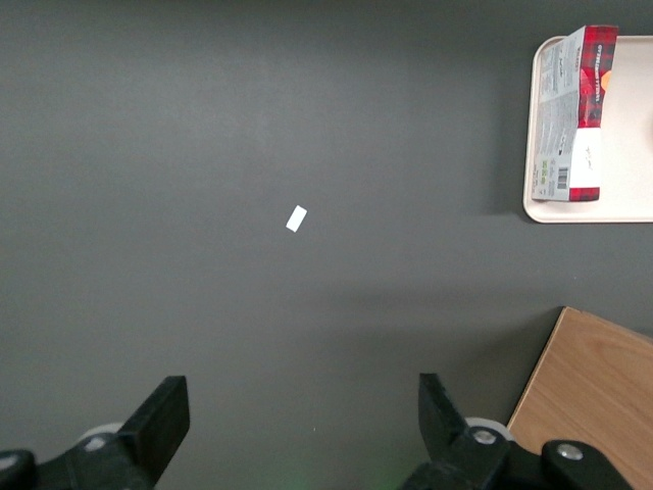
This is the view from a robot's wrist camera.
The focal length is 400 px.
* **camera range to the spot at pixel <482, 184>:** 60.1 cm.
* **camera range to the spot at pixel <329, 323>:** 63.2 cm.
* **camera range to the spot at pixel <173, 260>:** 61.2 cm.
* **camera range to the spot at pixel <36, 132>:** 57.9 cm.
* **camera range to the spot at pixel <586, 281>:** 62.8 cm.
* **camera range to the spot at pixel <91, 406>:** 65.0 cm.
